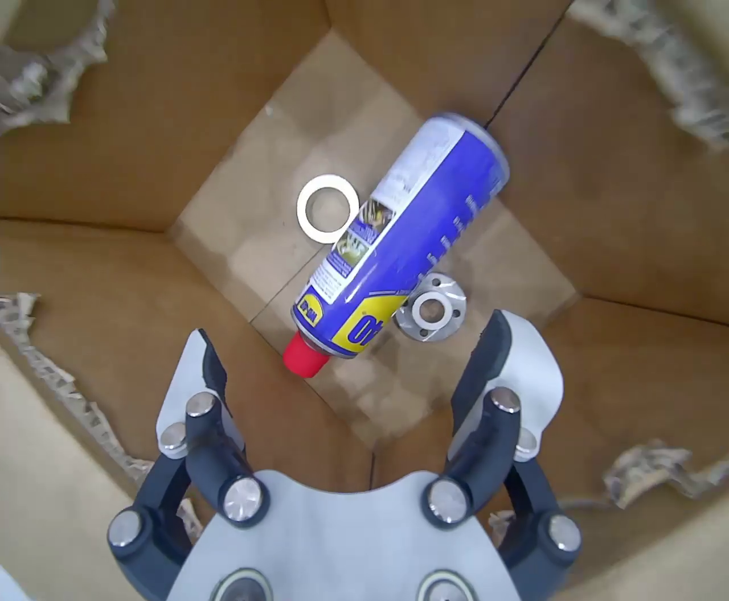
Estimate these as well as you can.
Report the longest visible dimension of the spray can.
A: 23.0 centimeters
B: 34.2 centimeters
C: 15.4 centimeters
C
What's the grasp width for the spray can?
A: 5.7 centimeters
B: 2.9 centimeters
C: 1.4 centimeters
A
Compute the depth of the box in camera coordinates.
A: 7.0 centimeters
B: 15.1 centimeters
B
